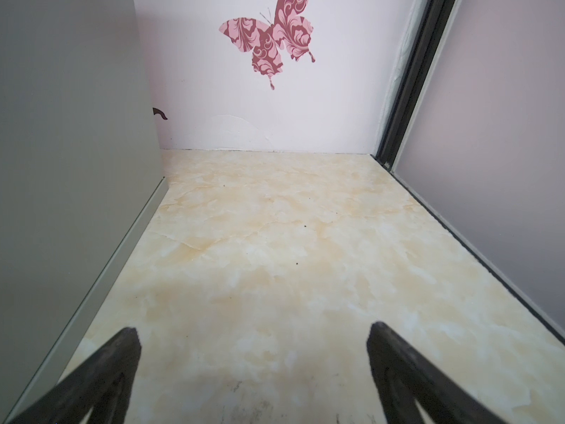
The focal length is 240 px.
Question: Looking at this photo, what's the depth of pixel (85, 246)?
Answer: Looks like 173 millimetres.

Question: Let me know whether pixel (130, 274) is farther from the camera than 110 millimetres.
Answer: yes

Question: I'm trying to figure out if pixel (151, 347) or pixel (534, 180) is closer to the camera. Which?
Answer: That's pixel (151, 347).

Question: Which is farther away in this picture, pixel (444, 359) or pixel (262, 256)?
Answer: The more distant is pixel (262, 256).

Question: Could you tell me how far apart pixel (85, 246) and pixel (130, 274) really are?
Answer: My estimate is 58 millimetres.

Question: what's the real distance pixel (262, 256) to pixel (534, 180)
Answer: 332 millimetres or so.

